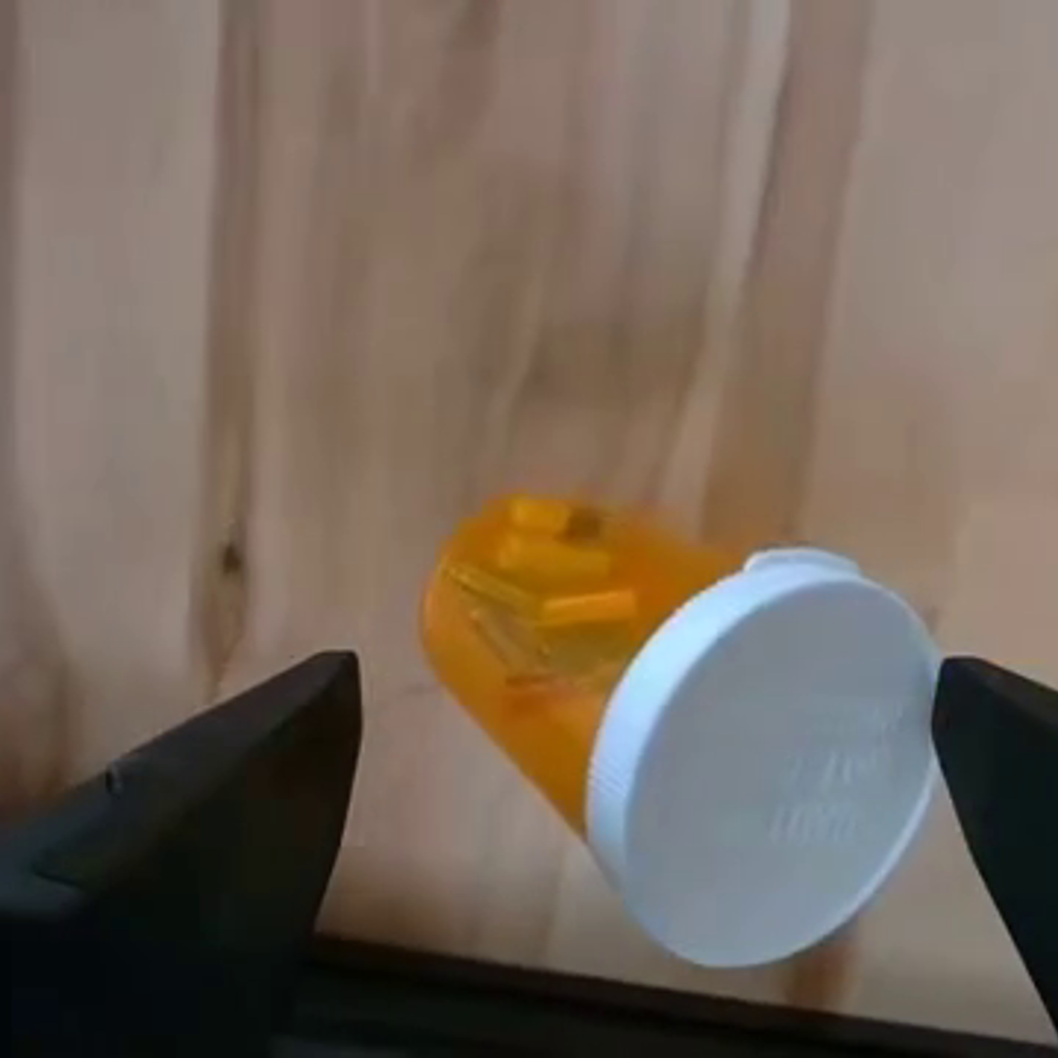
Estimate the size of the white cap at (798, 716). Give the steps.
Physical span ~ 4.7 cm
Edge pixels: (642, 925), (893, 591)
Span in the image = sqrt((893 - 642)**2 + (925 - 591)**2) = 418 px
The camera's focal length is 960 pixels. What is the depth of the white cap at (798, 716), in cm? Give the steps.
Depth = focal length * physical span / span in the image = 960 * 4.7 / 418 = 10.8 cm
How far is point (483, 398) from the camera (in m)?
0.171
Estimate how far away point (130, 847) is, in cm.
6.1
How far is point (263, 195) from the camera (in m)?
0.163
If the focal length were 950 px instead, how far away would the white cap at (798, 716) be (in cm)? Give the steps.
Depth = focal length * physical span / span in the image = 950 * 4.7 / 418 = 10.7 cm
